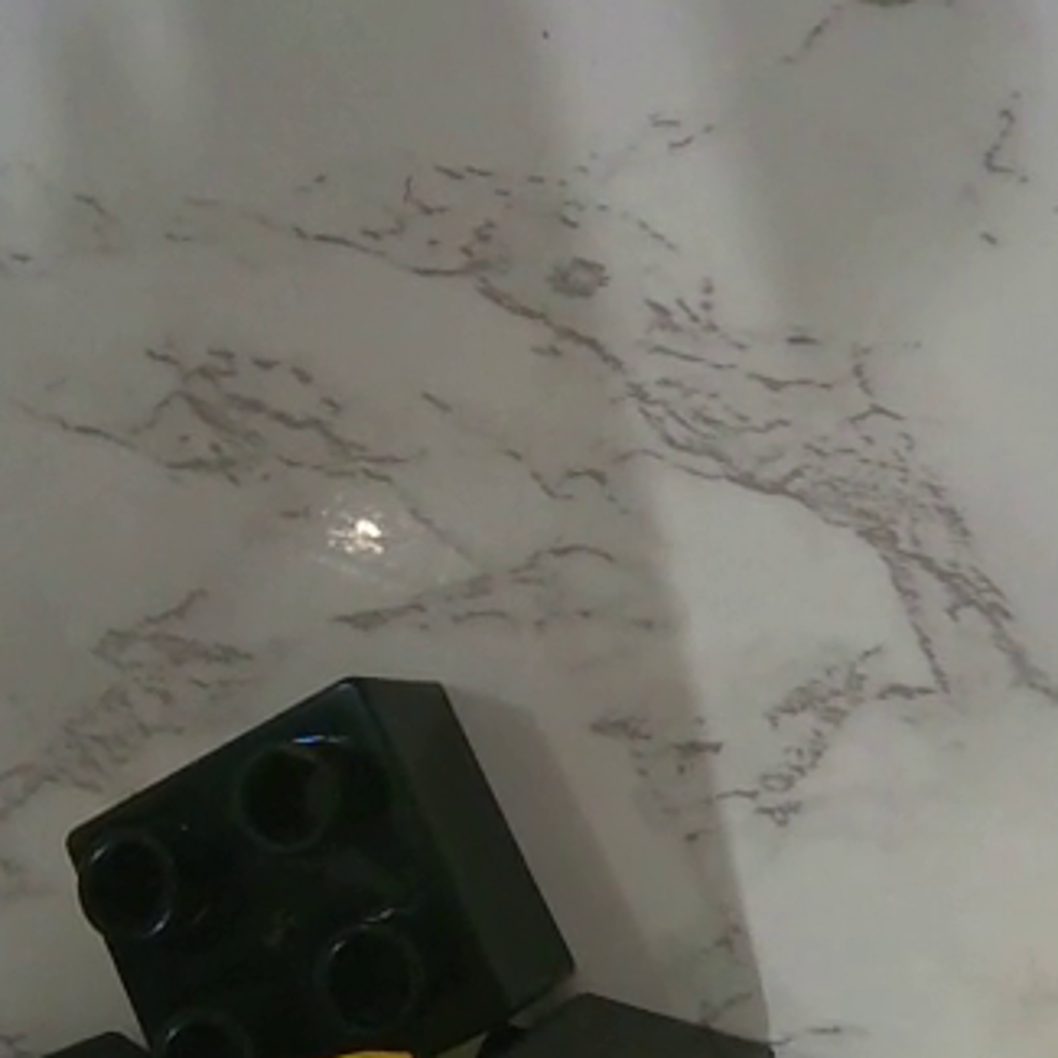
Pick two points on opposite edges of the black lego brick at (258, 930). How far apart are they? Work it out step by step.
True size ≈ 3.5 cm
Edge pixels: (128, 993), (498, 816)
Size in pixels = √((498 - 128)² + (993 - 816)²) = 410 px
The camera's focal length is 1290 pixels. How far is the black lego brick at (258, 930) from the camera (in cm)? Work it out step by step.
Depth = focal length · true size / size in pixels = 1290 · 3.5 / 410 = 11.0 cm
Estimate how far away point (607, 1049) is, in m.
0.106
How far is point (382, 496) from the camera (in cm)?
12.9
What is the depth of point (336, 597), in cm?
12.9
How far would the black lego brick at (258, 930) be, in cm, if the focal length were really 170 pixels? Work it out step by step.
Depth = focal length · true size / size in pixels = 170 · 3.5 / 410 = 1.5 cm
